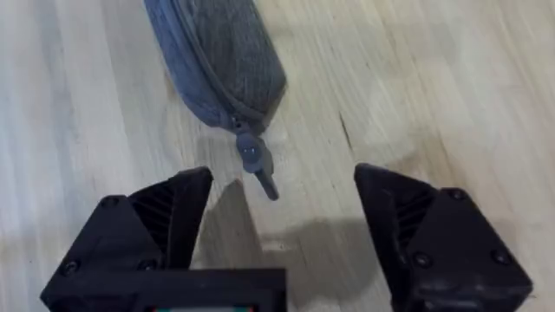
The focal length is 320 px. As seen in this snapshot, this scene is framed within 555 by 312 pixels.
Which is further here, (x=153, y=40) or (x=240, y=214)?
(x=153, y=40)

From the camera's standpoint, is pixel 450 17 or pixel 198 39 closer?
pixel 198 39

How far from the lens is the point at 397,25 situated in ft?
0.85

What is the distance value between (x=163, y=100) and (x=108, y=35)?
3.53 inches

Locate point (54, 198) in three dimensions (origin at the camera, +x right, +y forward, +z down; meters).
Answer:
(-0.201, 0.280, 0.042)

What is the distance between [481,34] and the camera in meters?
0.25

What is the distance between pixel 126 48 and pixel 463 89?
0.957ft

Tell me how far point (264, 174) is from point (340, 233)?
73 mm

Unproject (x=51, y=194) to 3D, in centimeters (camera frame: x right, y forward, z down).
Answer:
(-20.4, 28.1, 3.8)

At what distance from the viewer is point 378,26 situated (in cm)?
26.1

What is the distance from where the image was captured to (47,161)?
0.943 feet

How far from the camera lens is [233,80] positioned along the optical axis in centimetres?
21.1

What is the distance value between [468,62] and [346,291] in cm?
19.7

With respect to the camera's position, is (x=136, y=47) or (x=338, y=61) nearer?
(x=338, y=61)

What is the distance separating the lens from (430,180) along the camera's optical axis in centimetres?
23.5

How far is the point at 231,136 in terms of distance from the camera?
26.5 centimetres

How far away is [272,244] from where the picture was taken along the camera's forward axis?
0.803ft

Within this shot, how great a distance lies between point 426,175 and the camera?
0.774 ft

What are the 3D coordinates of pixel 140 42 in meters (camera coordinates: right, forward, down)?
(-0.129, 0.293, -0.100)

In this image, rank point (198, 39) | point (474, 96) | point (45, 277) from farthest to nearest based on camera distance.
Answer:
point (45, 277) → point (474, 96) → point (198, 39)

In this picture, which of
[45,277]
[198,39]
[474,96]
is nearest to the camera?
[198,39]

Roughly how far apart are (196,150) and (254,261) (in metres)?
0.10

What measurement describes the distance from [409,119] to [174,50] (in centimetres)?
17.6
